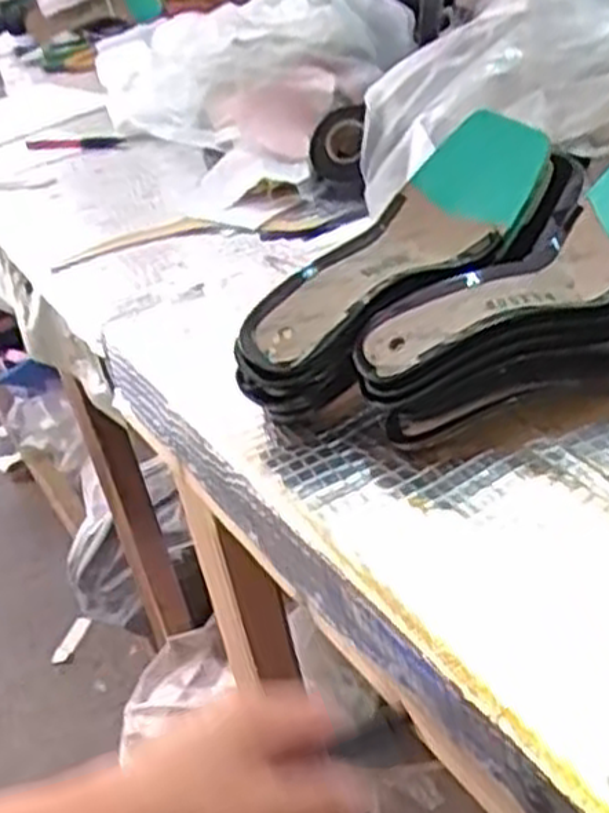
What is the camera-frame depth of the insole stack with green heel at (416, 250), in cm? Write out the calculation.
Edges: (252, 400), (549, 140)
Actual span across the view ≈ 24.8 cm
Span in the image = √((549 - 252)² + (400 - 140)²) = 395 px
Focal length ≈ 980 px
Distance from the camera = focal length · actual span / span in the image = 980 · 24.8 / 395 = 61.5 cm
